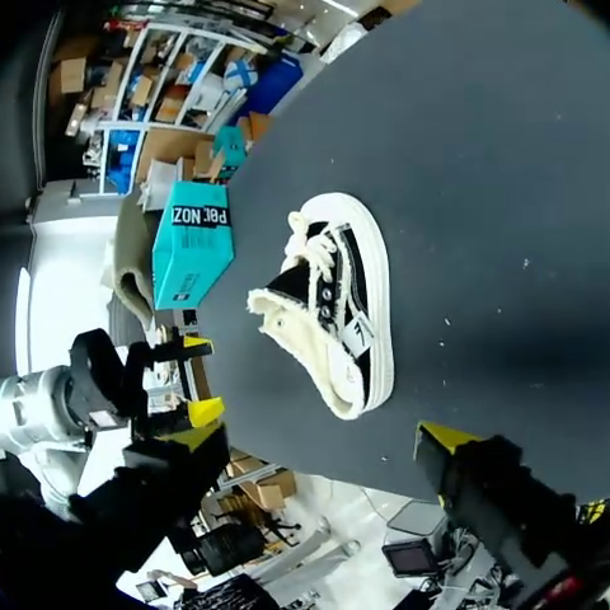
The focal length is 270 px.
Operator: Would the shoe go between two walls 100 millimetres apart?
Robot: no
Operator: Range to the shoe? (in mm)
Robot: Close to 246 millimetres.
